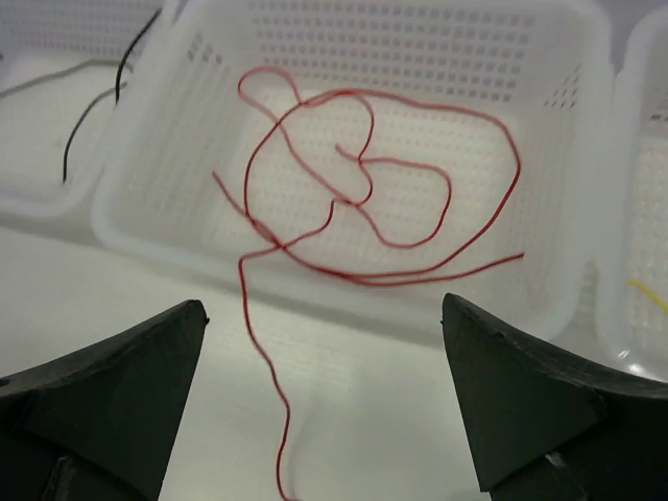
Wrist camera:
**Is the basket seen at (520, 62) beyond where the jaws end up after a 20 cm advance along their pointing direction?
(a) No
(b) Yes**
b

**Is it a move to the right to line the TCP up with the basket seen at (520, 62)?
(a) No
(b) Yes**
b

